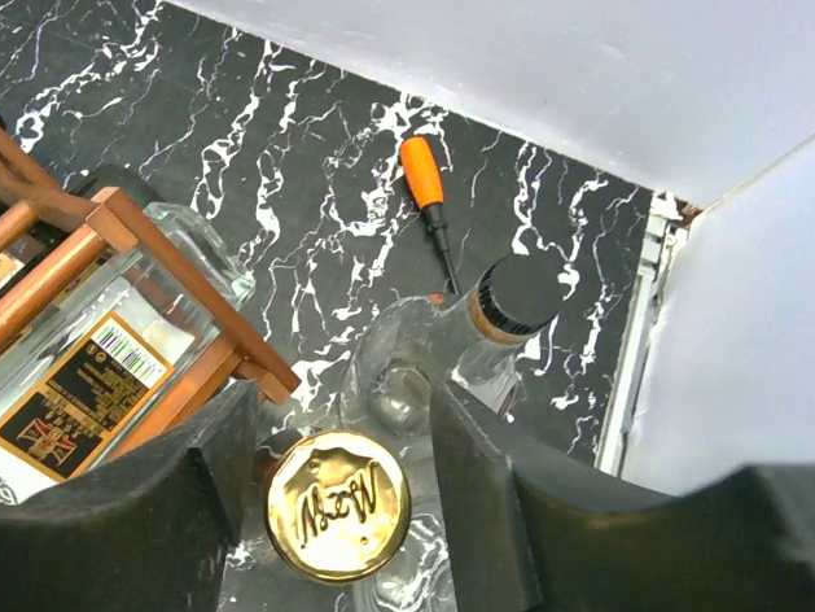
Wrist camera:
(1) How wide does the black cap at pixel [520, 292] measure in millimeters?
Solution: 29
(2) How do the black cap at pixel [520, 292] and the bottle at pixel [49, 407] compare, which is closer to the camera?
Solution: black cap
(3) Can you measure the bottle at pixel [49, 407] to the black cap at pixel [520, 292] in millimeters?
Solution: 204
